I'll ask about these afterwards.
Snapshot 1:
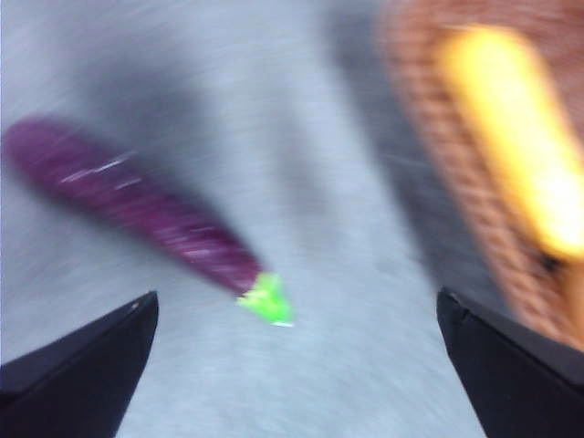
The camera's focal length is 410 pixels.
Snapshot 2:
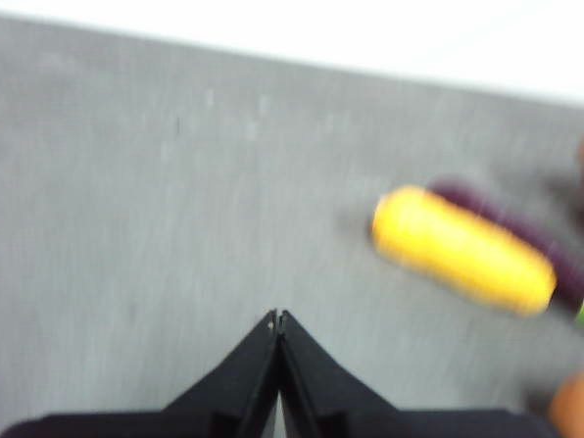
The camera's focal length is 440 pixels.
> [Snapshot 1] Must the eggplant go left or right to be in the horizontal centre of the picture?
right
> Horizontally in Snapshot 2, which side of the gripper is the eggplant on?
right
